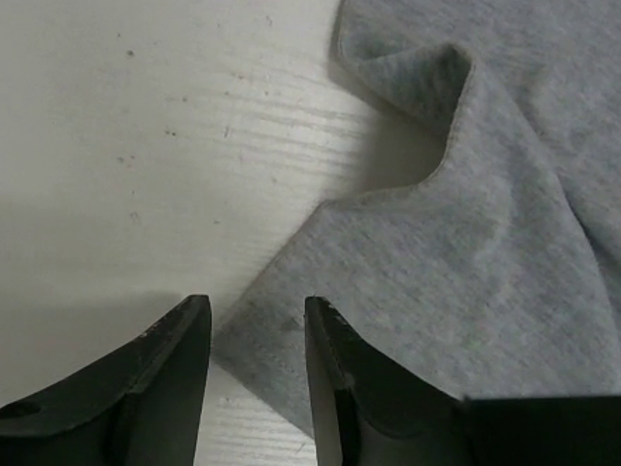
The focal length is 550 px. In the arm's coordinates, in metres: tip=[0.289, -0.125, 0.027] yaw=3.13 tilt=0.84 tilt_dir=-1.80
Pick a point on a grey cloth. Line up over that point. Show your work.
Grey cloth: pixel (551, 34)
Going straight down, the gripper lands at: (242, 299)
Offset right in the image ≈ 0.103 m
Offset up in the image ≈ 0.084 m
Image right, in the arm's axes = (cos(yaw), sin(yaw)) = (cos(3.13), sin(3.13)) = (-1.000, 0.012)
Image up, in the arm's axes = (-sin(yaw), cos(yaw)) = (-0.012, -1.000)
Move = offset right * image right + offset up * image up = 0.103 * (-1.000, 0.012) + 0.084 * (-0.012, -1.000) = (-0.104, -0.083) m
Target = tip + move = (0.289, -0.125) + (-0.104, -0.083) = (0.185, -0.208) m
Distance to move = sqrt((-0.104)^2 + (-0.083)^2) = 0.133 m
Lined up before the move (within 0.02 m)? 0.133 >= 0.02, so no
